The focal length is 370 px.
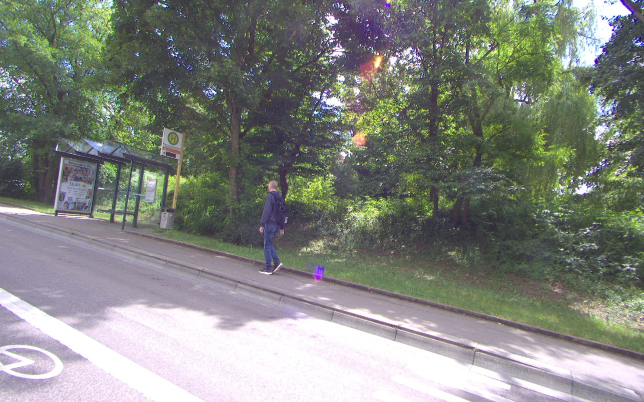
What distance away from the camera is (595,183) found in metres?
23.1

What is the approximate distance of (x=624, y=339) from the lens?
18.6ft

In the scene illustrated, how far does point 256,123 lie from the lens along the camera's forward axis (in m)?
14.7

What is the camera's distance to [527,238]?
37.2 feet

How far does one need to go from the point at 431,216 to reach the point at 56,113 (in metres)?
19.6

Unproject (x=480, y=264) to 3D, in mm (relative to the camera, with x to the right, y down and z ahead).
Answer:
(4878, 1874, 11122)

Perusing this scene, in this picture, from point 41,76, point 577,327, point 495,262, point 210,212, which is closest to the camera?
point 577,327

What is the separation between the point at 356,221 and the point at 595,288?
8.34 m

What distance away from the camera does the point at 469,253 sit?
1180 centimetres

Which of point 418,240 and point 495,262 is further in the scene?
point 418,240

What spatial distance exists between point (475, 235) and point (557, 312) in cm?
613

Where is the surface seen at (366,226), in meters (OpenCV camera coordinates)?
(1.78, 0.97, 14.53)

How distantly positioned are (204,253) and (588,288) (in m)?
9.82

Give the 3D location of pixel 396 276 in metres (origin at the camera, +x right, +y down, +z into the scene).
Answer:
(1.92, 1.87, 9.37)

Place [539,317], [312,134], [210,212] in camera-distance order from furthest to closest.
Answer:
[210,212], [312,134], [539,317]

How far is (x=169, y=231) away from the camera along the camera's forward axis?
1236 centimetres

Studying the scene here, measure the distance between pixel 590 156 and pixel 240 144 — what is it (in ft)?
61.7

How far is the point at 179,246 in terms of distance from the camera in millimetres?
10016

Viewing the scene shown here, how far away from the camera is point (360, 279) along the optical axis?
807 centimetres

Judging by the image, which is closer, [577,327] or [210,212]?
[577,327]

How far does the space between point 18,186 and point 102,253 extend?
19263 mm

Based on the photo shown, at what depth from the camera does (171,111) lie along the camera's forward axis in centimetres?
1709

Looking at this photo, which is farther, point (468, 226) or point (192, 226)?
point (192, 226)
